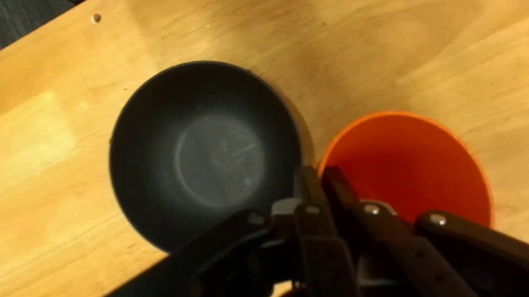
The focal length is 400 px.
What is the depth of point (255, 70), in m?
0.401
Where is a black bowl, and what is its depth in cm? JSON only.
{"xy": [205, 144], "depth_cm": 40.7}
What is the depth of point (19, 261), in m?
0.453
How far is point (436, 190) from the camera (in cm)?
19.1
